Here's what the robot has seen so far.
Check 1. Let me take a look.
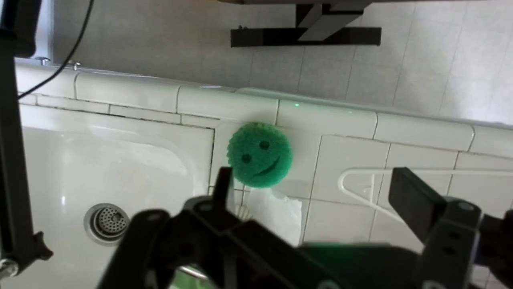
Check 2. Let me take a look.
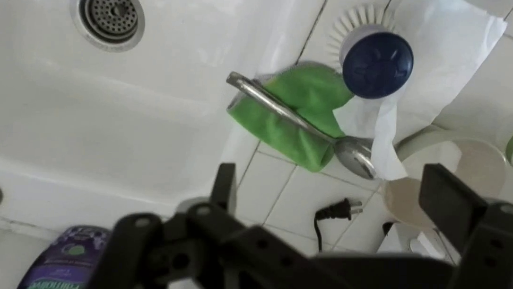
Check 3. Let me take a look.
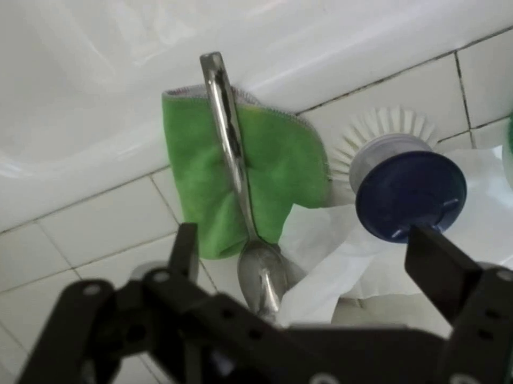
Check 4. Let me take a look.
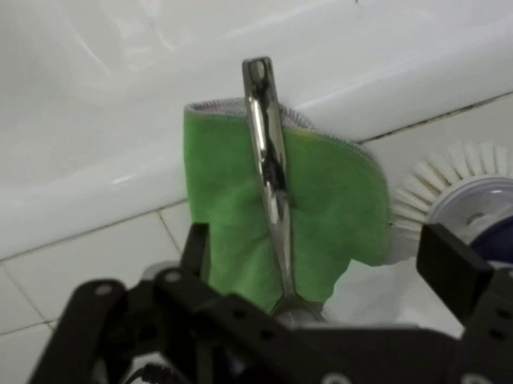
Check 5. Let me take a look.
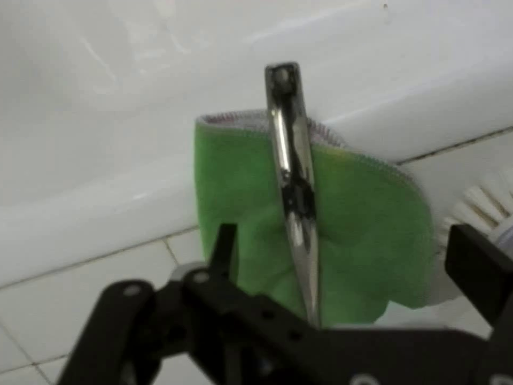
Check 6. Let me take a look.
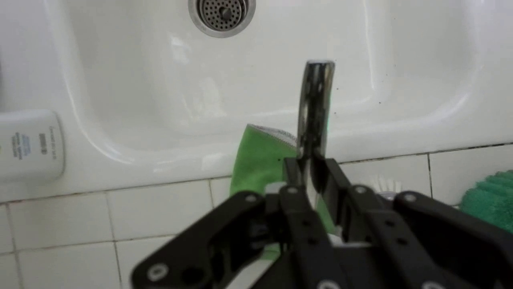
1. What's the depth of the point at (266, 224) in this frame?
about 12.1 centimetres
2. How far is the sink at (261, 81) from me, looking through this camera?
about 48.7 centimetres
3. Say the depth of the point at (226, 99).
about 48.9 centimetres
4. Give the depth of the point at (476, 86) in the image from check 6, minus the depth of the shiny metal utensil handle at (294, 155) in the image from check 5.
13.0 centimetres
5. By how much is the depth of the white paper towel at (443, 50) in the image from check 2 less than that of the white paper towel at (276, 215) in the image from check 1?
14.1 centimetres
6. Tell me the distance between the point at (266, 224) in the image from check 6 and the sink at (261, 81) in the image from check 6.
about 39.2 centimetres
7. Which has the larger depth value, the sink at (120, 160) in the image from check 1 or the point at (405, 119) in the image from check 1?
the sink at (120, 160) in the image from check 1
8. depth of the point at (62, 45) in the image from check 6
about 31.8 centimetres
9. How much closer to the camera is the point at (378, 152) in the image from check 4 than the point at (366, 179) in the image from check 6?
8.6 centimetres
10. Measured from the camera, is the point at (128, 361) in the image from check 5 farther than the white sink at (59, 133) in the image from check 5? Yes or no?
no
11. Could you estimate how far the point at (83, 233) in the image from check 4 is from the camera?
about 22.8 centimetres
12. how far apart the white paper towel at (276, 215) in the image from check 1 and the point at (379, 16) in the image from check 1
about 115.9 centimetres
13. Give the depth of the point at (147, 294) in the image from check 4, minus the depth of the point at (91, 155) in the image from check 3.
-17.4 centimetres
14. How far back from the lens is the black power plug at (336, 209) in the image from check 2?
about 45.8 centimetres
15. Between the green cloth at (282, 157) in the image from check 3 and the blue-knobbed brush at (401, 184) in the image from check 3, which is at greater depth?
the green cloth
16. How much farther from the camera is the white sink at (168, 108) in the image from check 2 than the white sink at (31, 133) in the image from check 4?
38.2 centimetres
